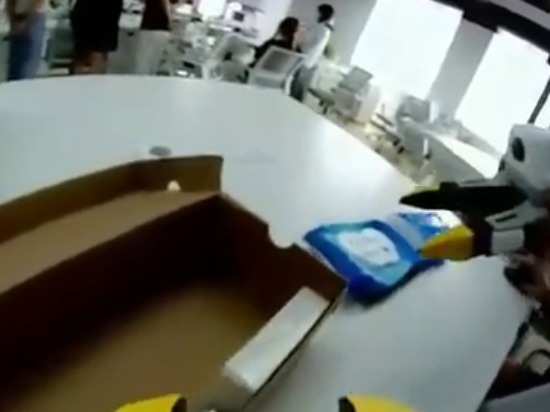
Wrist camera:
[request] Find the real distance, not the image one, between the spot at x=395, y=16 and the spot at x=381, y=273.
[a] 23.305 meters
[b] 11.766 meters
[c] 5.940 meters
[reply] c
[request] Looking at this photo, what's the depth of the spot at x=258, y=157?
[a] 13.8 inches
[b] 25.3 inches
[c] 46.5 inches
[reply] b
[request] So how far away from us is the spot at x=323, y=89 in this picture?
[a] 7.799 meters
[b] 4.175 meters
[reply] b
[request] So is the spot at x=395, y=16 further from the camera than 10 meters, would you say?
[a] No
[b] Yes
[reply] a
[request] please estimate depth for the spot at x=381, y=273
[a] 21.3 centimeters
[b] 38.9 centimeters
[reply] b
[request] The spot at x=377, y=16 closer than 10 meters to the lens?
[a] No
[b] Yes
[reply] b
